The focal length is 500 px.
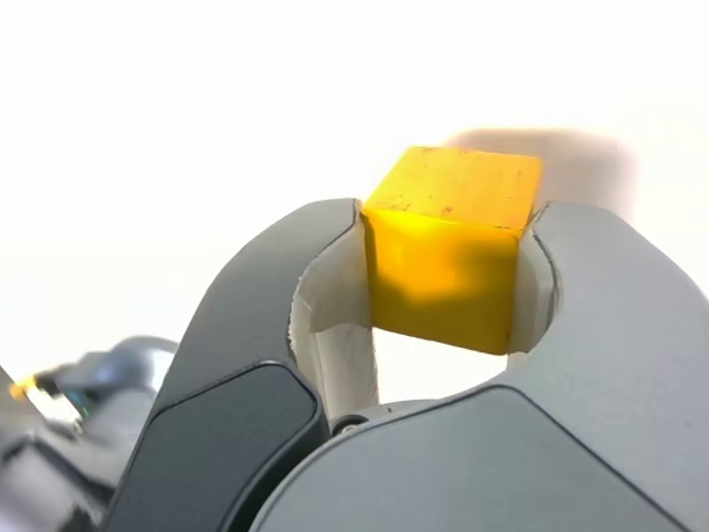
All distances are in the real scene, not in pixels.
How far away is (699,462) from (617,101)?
142mm

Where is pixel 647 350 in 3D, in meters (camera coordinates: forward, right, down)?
(0.065, 0.039, 0.011)

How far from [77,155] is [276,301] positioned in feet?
0.700

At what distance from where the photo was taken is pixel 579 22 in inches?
5.97

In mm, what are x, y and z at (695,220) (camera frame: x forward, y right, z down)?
(174, 123, -16)

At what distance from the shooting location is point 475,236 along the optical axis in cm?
10.3

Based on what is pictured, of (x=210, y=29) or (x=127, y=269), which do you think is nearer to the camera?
(x=210, y=29)

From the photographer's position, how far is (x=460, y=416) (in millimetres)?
60

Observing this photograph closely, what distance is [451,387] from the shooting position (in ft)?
0.842

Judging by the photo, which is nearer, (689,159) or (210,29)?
(689,159)

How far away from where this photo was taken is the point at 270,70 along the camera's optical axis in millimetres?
192

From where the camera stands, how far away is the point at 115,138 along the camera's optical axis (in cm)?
23.4

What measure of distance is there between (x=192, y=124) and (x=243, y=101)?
29 millimetres

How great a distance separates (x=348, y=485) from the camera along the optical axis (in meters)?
0.056

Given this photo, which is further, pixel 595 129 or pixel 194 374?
pixel 595 129

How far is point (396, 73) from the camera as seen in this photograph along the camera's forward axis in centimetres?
17.8

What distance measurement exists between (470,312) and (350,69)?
0.368 feet
